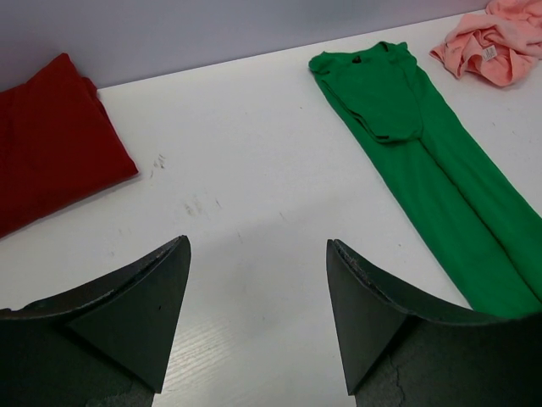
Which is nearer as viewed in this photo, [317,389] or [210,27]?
[317,389]

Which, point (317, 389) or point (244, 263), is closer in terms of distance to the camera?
point (317, 389)

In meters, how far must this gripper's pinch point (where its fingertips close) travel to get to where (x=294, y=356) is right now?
0.258

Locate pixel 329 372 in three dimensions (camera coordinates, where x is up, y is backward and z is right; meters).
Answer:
(-0.180, -0.355, 0.065)

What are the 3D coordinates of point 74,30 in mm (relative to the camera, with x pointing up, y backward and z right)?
(232, -436, -260)

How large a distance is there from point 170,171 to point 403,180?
0.335m

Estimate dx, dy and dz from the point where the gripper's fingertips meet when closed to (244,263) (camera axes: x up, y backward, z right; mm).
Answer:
(-53, -256, -25)

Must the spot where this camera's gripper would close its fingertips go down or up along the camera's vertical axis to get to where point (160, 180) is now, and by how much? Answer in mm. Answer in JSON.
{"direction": "up", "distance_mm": 52}

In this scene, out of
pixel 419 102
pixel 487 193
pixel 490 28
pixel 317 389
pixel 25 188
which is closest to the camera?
pixel 317 389

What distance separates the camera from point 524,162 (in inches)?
21.48

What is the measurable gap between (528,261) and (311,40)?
50.9 cm

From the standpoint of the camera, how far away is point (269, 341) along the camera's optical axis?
36.4 cm

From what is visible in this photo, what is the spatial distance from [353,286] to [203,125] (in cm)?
44.7

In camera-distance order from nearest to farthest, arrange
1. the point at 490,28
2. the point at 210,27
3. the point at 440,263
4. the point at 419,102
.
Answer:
the point at 440,263, the point at 210,27, the point at 419,102, the point at 490,28

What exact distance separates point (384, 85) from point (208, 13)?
313 millimetres

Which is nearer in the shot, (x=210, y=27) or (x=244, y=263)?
(x=244, y=263)

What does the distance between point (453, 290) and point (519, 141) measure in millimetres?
334

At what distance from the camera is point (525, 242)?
1.469 feet

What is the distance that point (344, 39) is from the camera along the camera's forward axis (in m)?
0.657

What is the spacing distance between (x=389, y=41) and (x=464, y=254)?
46.6 centimetres

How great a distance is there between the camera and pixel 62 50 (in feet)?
1.473

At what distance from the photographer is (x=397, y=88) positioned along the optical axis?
1.882 feet

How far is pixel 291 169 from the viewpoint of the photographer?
483mm

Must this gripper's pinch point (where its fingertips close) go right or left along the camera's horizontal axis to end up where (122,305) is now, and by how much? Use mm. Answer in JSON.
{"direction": "left", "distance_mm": 31}

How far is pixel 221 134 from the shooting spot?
50.0 cm

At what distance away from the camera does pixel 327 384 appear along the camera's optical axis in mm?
349

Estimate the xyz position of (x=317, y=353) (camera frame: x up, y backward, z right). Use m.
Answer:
(-0.162, -0.364, 0.052)
